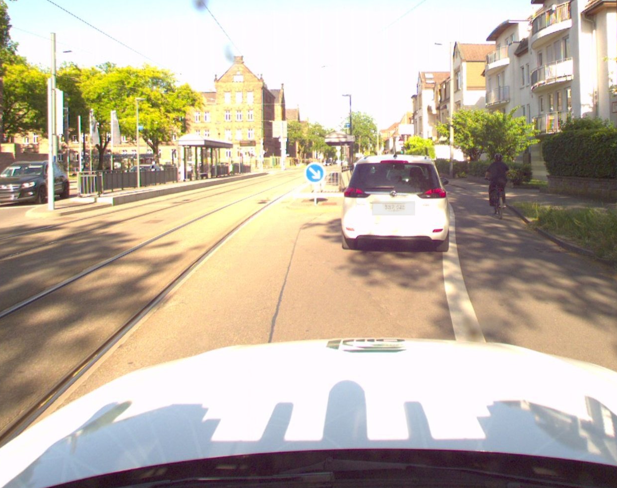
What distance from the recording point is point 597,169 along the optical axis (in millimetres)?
14217

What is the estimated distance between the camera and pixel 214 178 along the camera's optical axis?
36.6 meters

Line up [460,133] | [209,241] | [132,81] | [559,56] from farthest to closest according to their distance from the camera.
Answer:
1. [132,81]
2. [460,133]
3. [559,56]
4. [209,241]

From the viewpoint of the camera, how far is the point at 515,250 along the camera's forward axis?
26.0 ft

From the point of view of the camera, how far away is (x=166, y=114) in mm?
54524

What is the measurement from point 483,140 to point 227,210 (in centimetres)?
2297

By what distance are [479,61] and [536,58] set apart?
65.0 feet

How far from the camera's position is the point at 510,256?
24.6 feet

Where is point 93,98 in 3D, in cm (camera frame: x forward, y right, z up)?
(5270, -2284, 1567)

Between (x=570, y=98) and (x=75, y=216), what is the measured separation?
23.7 metres

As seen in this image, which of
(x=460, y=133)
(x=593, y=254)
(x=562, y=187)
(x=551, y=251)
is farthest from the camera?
(x=460, y=133)

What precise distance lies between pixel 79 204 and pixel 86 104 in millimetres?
41427

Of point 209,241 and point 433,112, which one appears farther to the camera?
point 433,112

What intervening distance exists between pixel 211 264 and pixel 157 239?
10.2ft

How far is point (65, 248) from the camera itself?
31.1 ft

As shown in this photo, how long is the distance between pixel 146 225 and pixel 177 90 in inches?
2022

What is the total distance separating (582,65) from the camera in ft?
72.0

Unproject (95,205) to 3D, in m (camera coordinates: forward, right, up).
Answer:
(17.59, -7.23, 1.45)

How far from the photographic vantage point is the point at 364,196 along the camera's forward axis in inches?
308

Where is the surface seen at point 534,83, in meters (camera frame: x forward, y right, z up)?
(26.14, 13.49, 9.28)

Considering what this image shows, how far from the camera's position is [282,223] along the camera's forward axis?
11971mm

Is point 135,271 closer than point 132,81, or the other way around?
point 135,271
